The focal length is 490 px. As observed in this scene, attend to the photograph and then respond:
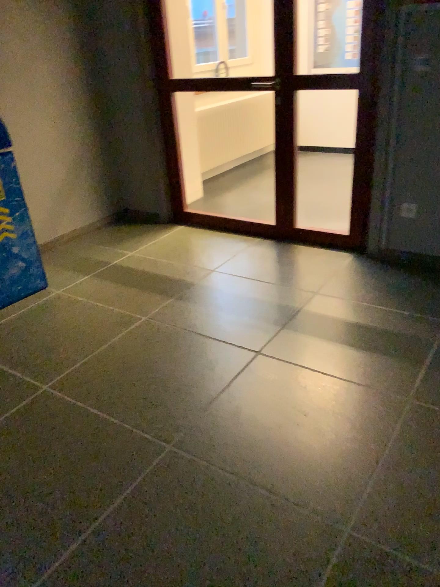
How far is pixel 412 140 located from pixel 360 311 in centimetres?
104

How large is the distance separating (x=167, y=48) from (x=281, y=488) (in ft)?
10.3

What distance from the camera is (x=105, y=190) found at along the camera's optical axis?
4.15 metres

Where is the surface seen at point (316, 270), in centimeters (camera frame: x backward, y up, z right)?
(-307, 10, 62)

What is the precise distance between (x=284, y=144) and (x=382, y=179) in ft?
2.39

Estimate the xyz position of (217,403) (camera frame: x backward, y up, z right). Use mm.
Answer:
(-2023, -485, -5)

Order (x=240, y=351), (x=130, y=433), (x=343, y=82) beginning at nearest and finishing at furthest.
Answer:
(x=130, y=433) → (x=240, y=351) → (x=343, y=82)

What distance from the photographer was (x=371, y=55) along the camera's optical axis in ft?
8.96

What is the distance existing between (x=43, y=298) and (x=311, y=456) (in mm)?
1983

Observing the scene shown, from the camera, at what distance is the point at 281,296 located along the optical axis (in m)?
2.81

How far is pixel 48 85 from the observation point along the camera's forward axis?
3463 millimetres

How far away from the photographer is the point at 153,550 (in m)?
1.45

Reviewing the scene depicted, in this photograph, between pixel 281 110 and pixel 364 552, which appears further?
pixel 281 110

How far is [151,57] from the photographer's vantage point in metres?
3.57

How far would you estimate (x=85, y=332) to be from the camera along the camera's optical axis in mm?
2600

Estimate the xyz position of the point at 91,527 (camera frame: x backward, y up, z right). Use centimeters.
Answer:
(-153, -76, -40)

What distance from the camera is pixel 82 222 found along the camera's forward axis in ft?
13.1

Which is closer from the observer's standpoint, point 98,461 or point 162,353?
point 98,461

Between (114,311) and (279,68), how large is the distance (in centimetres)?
188

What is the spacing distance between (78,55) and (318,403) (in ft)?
10.2

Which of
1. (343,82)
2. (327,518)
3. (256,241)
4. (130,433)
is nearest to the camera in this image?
(327,518)

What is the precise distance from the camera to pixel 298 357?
2262 millimetres

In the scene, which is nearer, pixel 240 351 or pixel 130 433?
pixel 130 433
